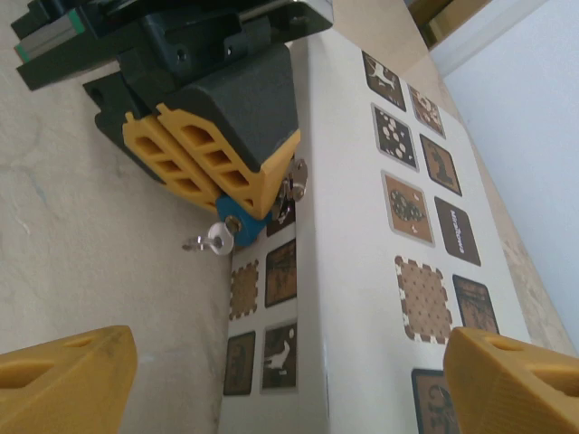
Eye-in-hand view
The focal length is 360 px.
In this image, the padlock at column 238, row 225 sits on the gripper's left.
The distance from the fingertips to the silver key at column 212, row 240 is 6.7 cm.
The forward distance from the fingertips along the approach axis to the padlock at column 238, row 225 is 6.8 cm.
